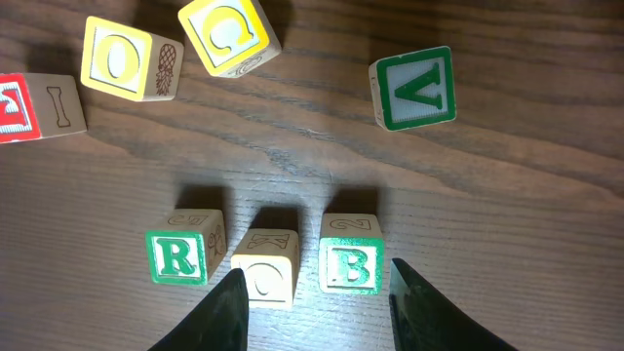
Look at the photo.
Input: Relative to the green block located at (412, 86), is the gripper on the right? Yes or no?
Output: No
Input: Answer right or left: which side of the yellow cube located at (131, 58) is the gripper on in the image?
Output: Right
